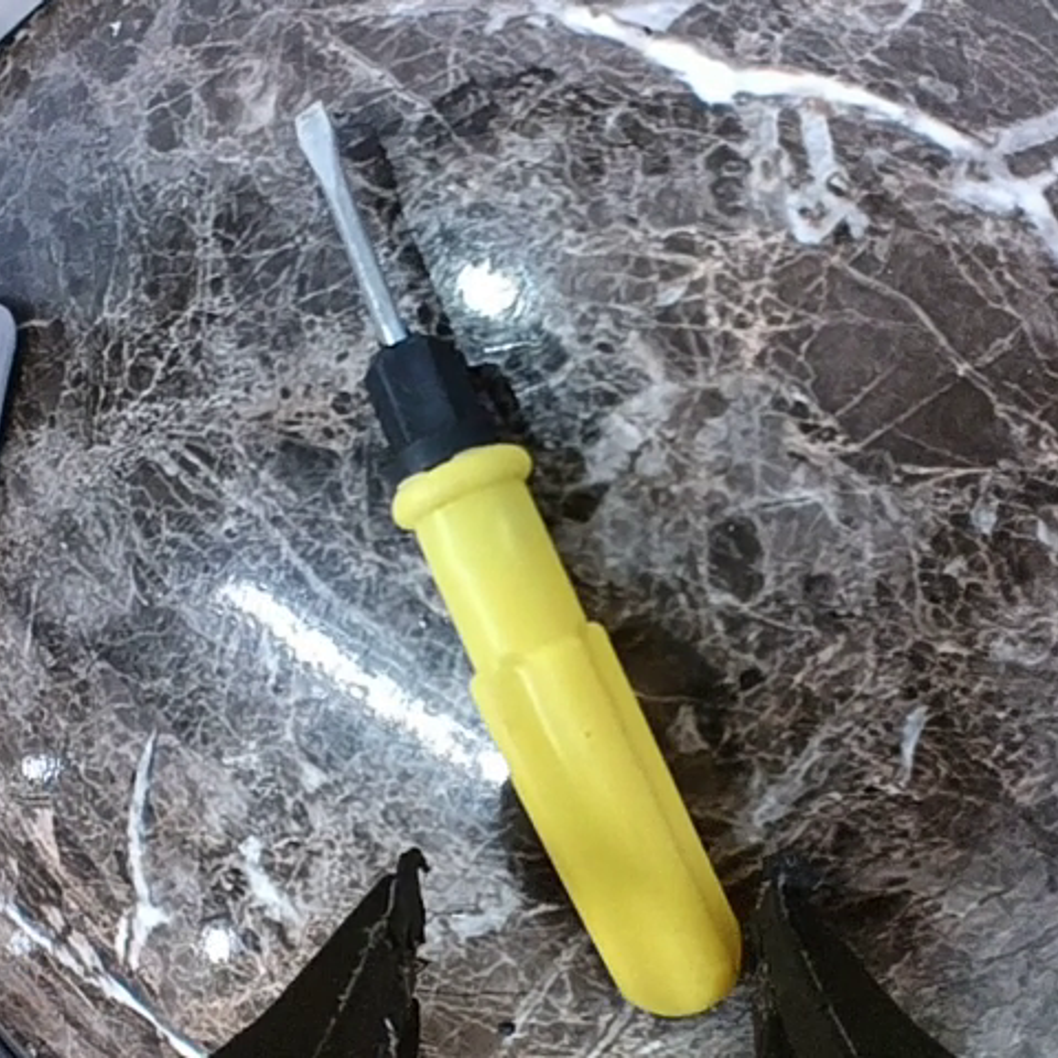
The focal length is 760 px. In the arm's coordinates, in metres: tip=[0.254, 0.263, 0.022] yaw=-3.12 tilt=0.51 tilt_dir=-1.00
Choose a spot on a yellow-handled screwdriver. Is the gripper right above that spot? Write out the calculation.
Yellow-handled screwdriver: pixel (552, 693)
Going straight down, the gripper lands at: (586, 913)
Error right in the picture ≈ -0.002 m
Error up in the picture ≈ 0.032 m
Picture right, in the arm's axes = (cos(yaw), sin(yaw)) = (cos(-3.12), sin(-3.12)) = (-1.000, -0.022)
Picture up, in the arm's axes = (-sin(yaw), cos(yaw)) = (0.022, -1.000)
Move = error right * picture right + error up * picture up = -0.002 * (-1.000, -0.022) + 0.032 * (0.022, -1.000) = (0.003, -0.032) m
Goal = tip + move = (0.254, 0.263) + (0.003, -0.032) = (0.257, 0.231) m
Distance to move = sqrt(0.003^2 + (-0.032)^2) = 0.032 m
Lined up (within 0.02 m)? 0.032 >= 0.02, so no
